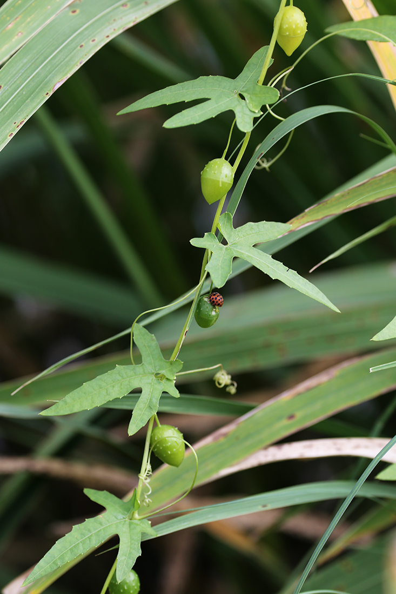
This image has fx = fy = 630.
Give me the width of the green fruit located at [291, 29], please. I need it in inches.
0.4 in
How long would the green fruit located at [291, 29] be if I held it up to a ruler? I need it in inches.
0.7 in
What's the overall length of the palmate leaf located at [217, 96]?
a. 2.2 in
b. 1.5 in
a
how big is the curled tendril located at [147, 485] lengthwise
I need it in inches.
0.7 in
